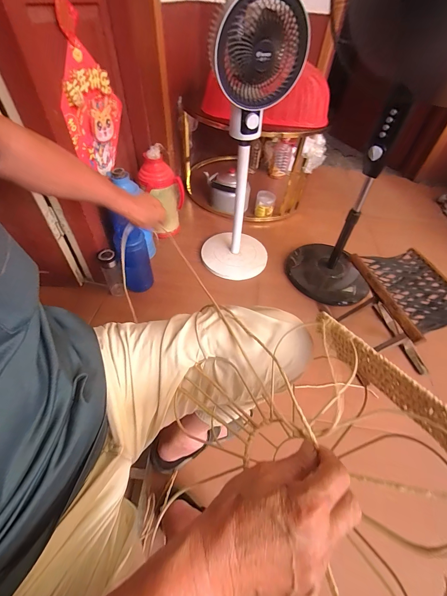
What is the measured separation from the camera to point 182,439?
0.598 m

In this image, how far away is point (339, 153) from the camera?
6.333 ft

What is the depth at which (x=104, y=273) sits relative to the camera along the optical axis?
1026mm

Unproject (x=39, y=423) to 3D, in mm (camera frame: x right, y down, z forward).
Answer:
(-175, 117, 259)

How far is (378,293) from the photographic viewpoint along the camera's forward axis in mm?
722

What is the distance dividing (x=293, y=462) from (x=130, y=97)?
1.261 m

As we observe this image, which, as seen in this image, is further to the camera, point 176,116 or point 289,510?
point 176,116

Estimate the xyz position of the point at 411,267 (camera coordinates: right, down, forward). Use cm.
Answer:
(59.0, -10.1, 79.1)

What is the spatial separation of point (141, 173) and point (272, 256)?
2.348 feet

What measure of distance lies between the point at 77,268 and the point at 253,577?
998mm

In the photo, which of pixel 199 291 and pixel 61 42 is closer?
pixel 61 42

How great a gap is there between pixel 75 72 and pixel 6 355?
0.865 meters

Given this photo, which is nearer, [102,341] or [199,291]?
[102,341]

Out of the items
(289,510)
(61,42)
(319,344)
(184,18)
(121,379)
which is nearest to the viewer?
(289,510)

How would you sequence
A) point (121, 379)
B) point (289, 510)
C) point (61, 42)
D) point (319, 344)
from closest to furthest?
point (289, 510) → point (121, 379) → point (319, 344) → point (61, 42)

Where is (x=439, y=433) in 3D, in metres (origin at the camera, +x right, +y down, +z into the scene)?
(0.255, 0.157, 0.311)

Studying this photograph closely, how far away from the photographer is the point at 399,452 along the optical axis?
345 mm

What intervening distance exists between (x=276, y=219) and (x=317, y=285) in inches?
17.28

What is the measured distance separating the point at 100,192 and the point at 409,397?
588 millimetres

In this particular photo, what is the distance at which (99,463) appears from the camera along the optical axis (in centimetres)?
34.2

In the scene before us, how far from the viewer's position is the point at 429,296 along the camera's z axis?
2.395ft

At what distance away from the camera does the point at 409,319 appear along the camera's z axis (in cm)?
66.0

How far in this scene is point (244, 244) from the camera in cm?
117.6
